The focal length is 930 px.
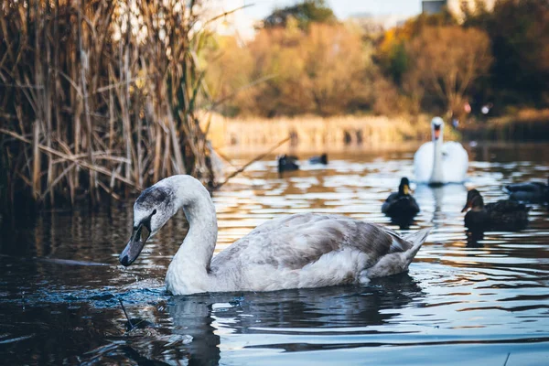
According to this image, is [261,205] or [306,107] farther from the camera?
[306,107]

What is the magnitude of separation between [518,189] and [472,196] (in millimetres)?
2934

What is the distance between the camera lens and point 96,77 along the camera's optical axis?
12.9 metres

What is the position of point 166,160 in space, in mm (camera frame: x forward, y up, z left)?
(13617, 328, 1574)

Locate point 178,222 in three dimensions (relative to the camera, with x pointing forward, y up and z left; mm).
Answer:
(12258, -524, 1260)

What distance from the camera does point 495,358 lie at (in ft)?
15.0

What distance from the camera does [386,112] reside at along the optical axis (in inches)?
2280

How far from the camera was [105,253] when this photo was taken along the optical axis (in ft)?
29.5

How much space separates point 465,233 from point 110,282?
4.38 metres

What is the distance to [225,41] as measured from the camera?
55750mm

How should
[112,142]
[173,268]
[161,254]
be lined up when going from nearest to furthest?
1. [173,268]
2. [161,254]
3. [112,142]

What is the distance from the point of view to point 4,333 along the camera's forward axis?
5418 millimetres

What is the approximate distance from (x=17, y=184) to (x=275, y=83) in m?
47.9

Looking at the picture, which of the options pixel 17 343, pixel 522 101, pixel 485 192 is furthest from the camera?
pixel 522 101

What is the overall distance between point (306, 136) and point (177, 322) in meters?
40.4

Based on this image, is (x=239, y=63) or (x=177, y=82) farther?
(x=239, y=63)

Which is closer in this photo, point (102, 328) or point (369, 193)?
point (102, 328)

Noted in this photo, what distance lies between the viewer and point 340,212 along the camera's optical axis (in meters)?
12.3

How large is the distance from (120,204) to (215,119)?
63.2 feet

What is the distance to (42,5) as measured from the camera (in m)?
12.4

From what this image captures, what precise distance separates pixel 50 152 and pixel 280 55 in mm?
49894

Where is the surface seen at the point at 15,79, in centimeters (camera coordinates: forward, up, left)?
(1209, 135, 337)

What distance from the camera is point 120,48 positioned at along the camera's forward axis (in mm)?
12750
